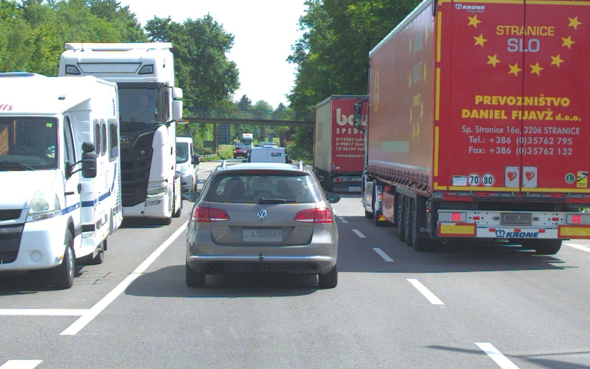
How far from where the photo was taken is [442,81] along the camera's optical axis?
1977 centimetres

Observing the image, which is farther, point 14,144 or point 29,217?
point 14,144

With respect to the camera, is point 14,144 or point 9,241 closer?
point 9,241

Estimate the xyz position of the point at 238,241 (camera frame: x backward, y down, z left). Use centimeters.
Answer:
(-1470, 60, 60)

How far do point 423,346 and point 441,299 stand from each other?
155 inches

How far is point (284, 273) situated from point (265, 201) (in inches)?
32.1

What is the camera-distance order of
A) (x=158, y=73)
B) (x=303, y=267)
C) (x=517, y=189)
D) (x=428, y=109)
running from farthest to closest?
(x=158, y=73) > (x=428, y=109) > (x=517, y=189) > (x=303, y=267)

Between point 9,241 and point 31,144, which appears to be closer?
point 9,241

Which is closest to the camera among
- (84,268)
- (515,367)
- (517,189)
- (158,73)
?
(515,367)

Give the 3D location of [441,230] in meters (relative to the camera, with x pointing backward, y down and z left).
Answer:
(-19.76, 0.66, -2.12)

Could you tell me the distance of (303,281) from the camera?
14.7 meters

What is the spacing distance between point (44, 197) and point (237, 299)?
2420 millimetres

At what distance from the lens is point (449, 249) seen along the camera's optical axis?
865 inches

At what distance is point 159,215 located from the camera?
94.0 feet

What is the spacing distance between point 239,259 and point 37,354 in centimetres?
395

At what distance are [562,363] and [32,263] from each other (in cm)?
671

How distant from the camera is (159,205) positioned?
1128 inches

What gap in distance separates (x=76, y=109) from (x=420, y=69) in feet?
28.9

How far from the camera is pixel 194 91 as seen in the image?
29.1 m

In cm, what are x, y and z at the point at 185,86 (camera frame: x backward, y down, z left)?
(-3095, -220, 248)

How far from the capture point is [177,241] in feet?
82.3

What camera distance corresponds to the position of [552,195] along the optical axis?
1928 cm

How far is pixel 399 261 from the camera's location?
21018mm
